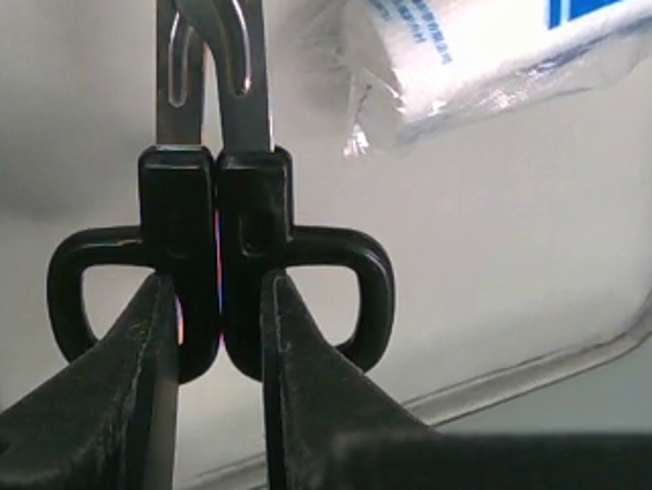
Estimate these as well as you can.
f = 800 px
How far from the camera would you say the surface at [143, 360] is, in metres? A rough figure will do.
about 0.10 m
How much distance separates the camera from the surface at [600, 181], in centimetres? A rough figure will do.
about 24 cm
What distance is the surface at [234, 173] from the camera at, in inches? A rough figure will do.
about 5 in
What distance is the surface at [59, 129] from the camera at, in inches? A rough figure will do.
about 7 in
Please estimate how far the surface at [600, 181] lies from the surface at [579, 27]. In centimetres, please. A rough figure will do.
about 7 cm
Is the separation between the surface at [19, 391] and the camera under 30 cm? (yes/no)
yes
